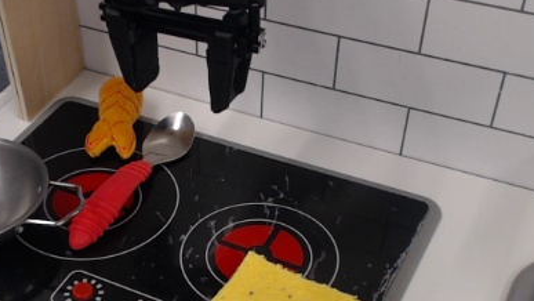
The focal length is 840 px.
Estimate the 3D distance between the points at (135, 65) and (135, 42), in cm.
1.4
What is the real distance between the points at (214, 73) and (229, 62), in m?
0.013
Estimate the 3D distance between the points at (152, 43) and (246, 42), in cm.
7.6
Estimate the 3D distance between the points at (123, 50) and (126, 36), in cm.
1.0
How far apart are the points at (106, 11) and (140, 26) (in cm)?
2.0
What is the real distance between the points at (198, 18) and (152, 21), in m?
0.027
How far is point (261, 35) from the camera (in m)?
0.446
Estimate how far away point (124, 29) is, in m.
0.469
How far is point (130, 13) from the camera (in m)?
0.469
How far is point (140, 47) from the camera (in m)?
0.488
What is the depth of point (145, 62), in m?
0.498
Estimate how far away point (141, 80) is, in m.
0.500
